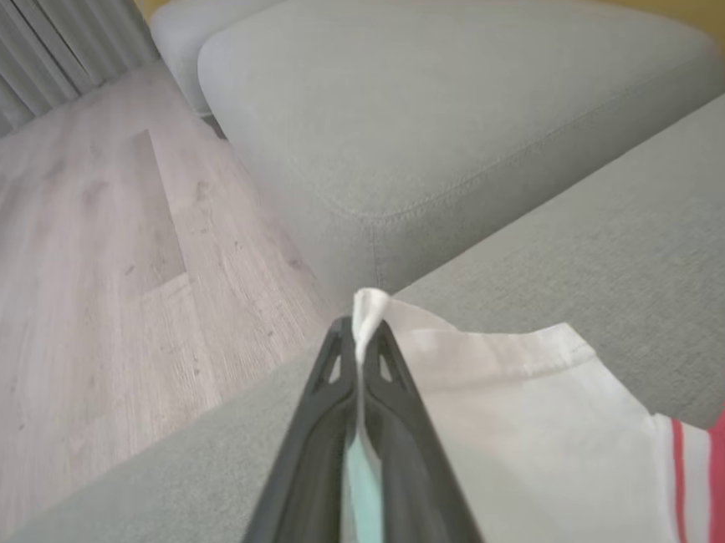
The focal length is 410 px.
Query: Need depth of the point at [420, 133] from the camera.
Result: 0.465 metres
Query: depth from camera for the wood floor at pixel [33, 313]
Result: 1.067 metres
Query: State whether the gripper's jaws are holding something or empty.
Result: The jaws are closed on a pinched piece of white cloth.
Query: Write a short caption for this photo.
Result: Gripper pinching cloth over a grey sofa
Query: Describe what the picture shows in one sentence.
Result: A dark gripper pinches the corner of a white cloth with red stripes at one side, above a grey upholstered sofa beside a pale wood-look floor.
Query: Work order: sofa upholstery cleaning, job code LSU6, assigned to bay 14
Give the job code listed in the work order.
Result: LSU6
Query: Is the point at [49, 243] nearer the camera than the point at [553, 123] is? Answer yes or no.
Result: no
